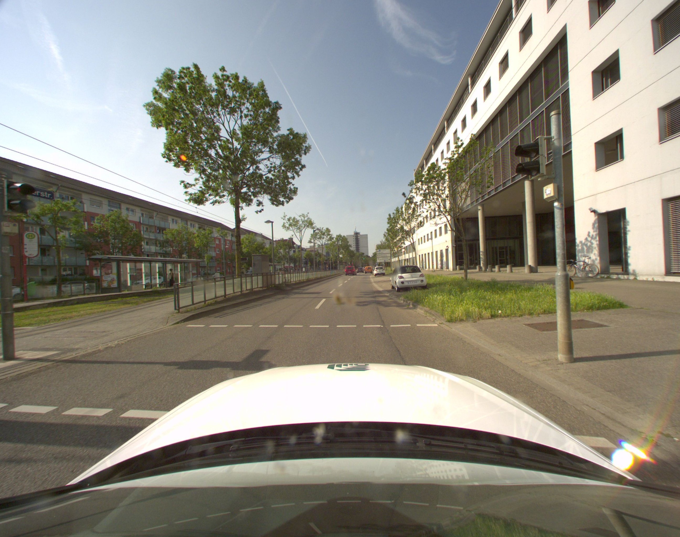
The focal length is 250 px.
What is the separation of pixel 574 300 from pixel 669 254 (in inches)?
297

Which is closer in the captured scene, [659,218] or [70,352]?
[70,352]

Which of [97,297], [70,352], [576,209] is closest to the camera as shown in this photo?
[70,352]

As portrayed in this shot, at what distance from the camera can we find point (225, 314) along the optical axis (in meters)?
8.98

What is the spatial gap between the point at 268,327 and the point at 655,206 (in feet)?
49.9

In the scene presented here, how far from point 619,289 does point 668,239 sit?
3.73 meters

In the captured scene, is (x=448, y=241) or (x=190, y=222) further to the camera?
(x=190, y=222)

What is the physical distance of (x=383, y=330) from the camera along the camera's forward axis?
6152mm

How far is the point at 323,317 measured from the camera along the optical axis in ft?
26.3

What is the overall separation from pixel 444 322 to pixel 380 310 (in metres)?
2.61

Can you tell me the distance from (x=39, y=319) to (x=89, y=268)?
40538 mm

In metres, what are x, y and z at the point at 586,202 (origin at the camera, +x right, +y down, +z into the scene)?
(12.48, -3.29, 13.15)

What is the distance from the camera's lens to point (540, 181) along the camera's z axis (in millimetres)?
3785

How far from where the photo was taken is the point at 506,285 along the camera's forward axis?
10241 mm

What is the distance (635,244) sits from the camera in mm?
10864

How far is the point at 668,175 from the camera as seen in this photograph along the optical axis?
9585 millimetres

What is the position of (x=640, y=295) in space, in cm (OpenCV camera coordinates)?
(870, 82, 749)

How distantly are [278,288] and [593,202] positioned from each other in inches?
712

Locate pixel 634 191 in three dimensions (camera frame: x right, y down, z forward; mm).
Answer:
(12276, -3157, 10795)

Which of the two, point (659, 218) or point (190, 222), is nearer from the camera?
point (659, 218)

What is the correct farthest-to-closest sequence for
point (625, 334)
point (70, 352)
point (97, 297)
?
point (97, 297) → point (70, 352) → point (625, 334)

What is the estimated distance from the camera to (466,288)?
10242 millimetres

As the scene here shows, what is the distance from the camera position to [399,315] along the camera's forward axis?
7769 mm
